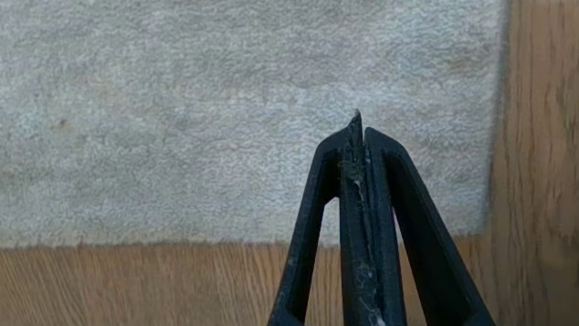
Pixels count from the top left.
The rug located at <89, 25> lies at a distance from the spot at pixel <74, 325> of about 11.2 inches.
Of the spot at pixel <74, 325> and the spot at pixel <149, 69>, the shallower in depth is the spot at pixel <149, 69>.
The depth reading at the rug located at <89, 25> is 17.8 inches.
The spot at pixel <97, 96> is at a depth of 18.5 inches.
